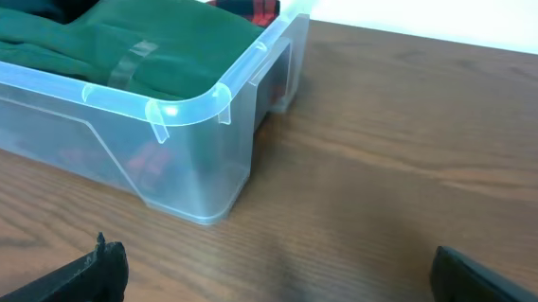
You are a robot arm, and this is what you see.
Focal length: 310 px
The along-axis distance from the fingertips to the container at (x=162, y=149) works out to 10.5 cm.
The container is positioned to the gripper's left.
